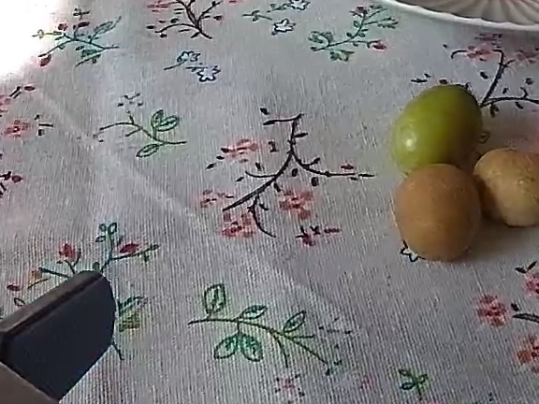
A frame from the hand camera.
Toward the green fruit @ (439,125), does the small brown fruit @ (439,214) need to move up or down in the image?
Answer: up
In terms of width, is the small brown fruit @ (439,214) smaller than 2 inches? Answer yes or no.
Answer: Yes
Which horizontal direction should the green fruit @ (439,125) be moved so that it is in the centre of the image, not off to one side?
Answer: left
